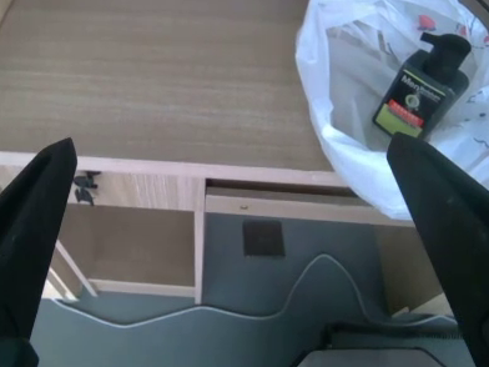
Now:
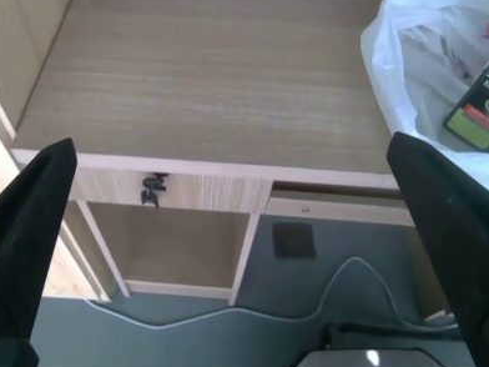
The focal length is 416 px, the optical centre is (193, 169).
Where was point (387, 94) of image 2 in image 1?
[305, 89]
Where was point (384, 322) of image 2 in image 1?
[350, 319]
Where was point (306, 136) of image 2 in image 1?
[234, 133]
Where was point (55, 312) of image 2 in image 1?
hidden
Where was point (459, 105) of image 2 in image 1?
[384, 101]
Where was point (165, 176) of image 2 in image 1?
[96, 174]
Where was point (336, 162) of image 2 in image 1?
[261, 159]
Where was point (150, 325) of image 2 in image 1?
[117, 324]
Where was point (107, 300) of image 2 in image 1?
[74, 299]
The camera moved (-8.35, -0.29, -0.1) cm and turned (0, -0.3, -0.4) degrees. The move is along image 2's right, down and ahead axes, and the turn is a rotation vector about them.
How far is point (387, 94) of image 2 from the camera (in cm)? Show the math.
Same point in image 1: (305, 89)
Lens distortion: small
Without the rotation = (305, 89) rotated by (0, 0.3, 0.4) degrees = (308, 90)
Shift in x = 308 - 387 = -79 px
Pixels from centre = 308 - 193 = 115 px
Depth = (focal length · move right - pixels from centre · move ahead) / shift = (416 · (-8.35) - 115 · (-0.1)) / (-79) = (-3473.6 - (-11.5)) / (-79) = -3462.1 / (-79) = 43.8 cm
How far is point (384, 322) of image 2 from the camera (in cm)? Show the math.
Same point in image 1: (350, 319)
Lens distortion: small
Without the rotation = (350, 319) rotated by (0, 0.3, 0.4) degrees = (351, 320)
Shift in x = 351 - 384 = -33 px
Pixels from centre = 351 - 193 = 158 px
Depth = (focal length · move right - pixels from centre · move ahead) / shift = (416 · (-8.35) - 158 · (-0.1)) / (-33) = (-3473.6 - (-15.8)) / (-33) = -3457.8 / (-33) = 104.8 cm
